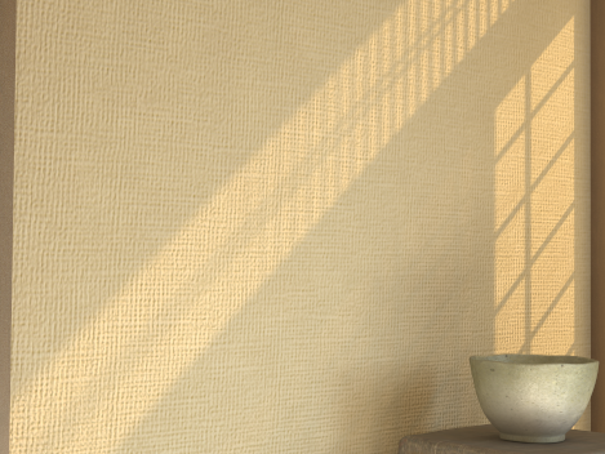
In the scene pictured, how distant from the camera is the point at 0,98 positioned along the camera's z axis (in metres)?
2.55

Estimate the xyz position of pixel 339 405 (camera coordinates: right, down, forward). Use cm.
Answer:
(11, 52, 332)

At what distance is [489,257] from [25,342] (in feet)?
5.55

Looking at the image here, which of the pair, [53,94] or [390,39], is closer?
[53,94]

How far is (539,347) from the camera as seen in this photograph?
12.9 feet

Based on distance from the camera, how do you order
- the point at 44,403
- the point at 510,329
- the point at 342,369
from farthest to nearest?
the point at 510,329
the point at 342,369
the point at 44,403

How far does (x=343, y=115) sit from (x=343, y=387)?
2.60 ft

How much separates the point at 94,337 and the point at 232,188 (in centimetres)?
57

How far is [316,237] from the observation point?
3270mm

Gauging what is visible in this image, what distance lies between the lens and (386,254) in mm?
3455

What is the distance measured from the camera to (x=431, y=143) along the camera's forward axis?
3597mm

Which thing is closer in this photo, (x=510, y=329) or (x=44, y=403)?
(x=44, y=403)

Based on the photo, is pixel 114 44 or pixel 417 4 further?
pixel 417 4

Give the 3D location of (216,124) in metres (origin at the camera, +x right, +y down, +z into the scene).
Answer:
(-0.23, -0.27, 3.04)

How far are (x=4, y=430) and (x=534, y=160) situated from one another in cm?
213

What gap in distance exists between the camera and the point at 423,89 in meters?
3.58

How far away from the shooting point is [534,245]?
3.93 metres

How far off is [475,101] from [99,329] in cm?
157

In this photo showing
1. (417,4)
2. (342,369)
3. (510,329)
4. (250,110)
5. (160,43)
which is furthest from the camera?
(510,329)

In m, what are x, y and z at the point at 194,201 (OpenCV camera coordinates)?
(-0.28, -0.07, 2.99)

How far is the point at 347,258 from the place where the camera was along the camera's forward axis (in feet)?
11.0

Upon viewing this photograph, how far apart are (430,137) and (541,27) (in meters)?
0.70

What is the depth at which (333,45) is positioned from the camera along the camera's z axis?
10.9 feet
